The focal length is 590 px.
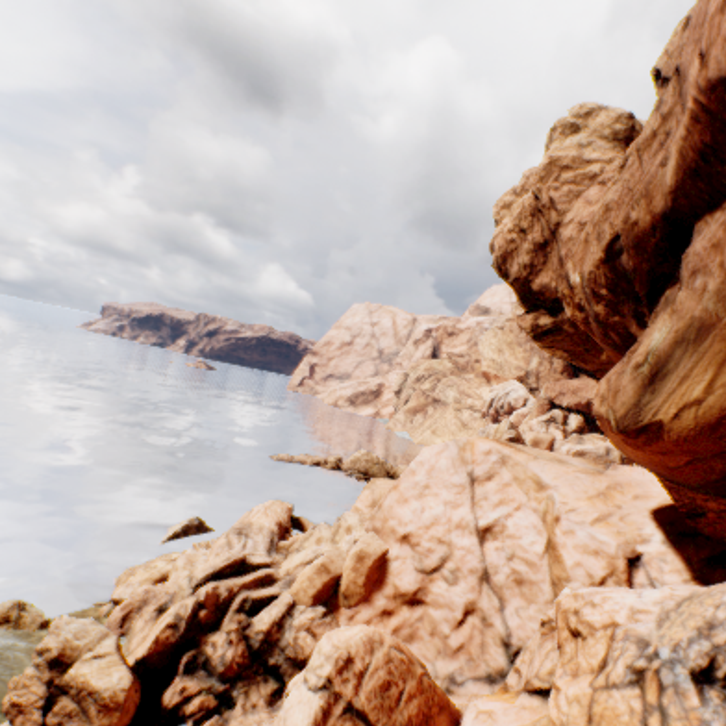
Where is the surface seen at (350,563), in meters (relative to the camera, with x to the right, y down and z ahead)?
(-0.33, 6.65, 19.18)

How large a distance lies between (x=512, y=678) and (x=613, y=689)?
18.3ft

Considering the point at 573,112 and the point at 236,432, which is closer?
the point at 573,112

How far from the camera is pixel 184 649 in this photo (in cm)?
1867

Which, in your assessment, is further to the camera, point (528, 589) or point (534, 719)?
point (528, 589)

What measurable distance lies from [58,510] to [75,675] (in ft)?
75.5

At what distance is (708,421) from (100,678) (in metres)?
16.4

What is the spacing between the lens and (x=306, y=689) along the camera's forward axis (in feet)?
43.4

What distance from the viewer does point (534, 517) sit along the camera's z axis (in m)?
17.0

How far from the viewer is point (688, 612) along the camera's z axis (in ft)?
33.9

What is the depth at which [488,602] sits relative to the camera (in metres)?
17.1

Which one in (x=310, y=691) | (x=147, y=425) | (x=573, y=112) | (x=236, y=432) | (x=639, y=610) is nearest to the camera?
(x=639, y=610)

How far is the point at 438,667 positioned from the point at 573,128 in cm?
5493

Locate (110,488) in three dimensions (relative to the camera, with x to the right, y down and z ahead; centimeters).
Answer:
(-1764, 900, 4312)

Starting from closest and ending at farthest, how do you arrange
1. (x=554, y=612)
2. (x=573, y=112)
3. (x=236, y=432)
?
(x=554, y=612) → (x=573, y=112) → (x=236, y=432)

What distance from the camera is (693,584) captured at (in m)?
13.0

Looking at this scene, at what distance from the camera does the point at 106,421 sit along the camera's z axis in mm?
66646

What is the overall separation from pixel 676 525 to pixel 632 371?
5.65m

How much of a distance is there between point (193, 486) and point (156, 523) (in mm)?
9906

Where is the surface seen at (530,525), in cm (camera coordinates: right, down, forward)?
(504, 486, 1701)

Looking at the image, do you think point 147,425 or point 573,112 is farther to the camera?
point 147,425

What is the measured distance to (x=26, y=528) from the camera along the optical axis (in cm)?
3316

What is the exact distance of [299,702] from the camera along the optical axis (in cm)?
1313
